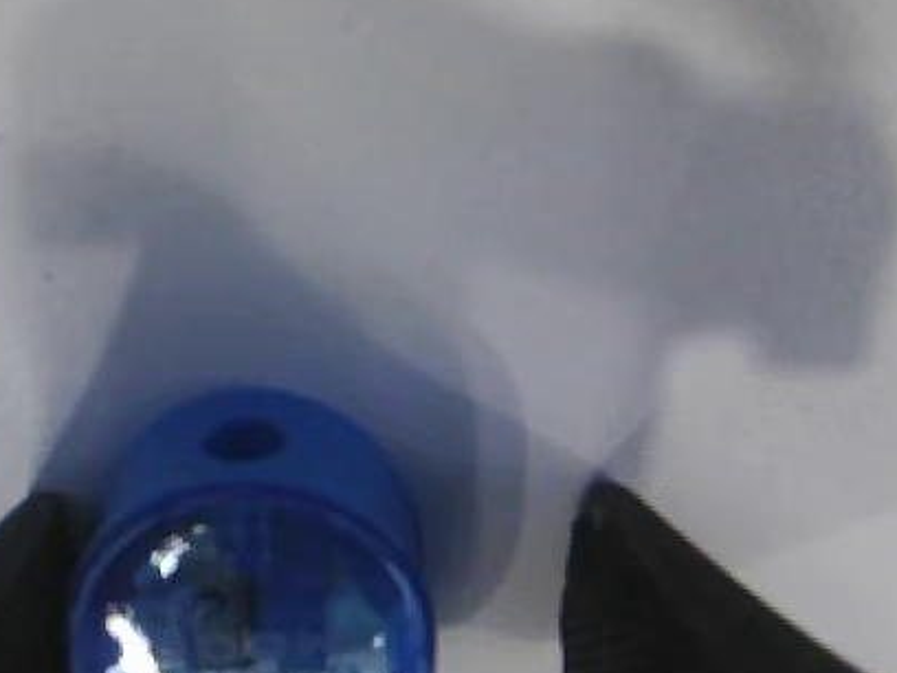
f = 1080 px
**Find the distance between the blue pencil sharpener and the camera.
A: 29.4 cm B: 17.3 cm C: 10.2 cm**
C

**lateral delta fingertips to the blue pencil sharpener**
left by 0.6 cm

